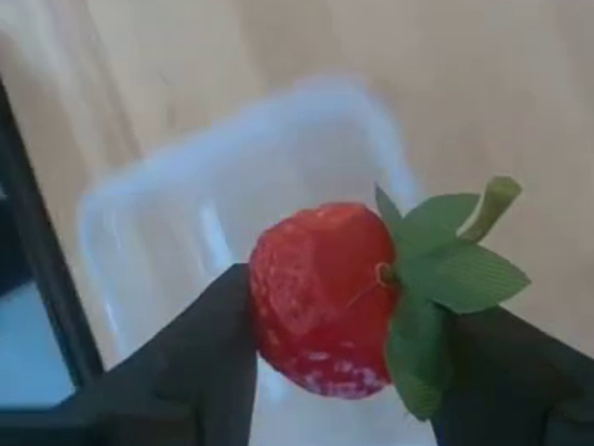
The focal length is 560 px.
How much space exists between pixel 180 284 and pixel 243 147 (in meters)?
0.09

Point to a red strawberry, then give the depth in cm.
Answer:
(325, 320), 8.5 cm

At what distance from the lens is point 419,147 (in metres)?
0.27

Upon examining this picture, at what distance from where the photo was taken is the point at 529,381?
64 mm

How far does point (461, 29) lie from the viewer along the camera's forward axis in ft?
0.82

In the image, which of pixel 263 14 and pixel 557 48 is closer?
pixel 557 48

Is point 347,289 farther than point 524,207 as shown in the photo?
No

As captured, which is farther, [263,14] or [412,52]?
[263,14]

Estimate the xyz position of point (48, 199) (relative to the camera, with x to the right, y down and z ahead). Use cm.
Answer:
(-16.7, -1.6, 36.6)

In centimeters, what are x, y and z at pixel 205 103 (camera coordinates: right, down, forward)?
(-5.2, -6.8, 30.8)

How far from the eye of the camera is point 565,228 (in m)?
0.25

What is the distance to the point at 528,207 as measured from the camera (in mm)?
253

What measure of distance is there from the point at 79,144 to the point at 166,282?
10.6 cm

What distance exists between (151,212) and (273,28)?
13.3 centimetres

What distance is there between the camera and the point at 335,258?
8.7 centimetres

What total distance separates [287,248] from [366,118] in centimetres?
19.6

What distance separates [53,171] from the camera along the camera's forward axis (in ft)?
1.18

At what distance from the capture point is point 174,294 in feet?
1.11
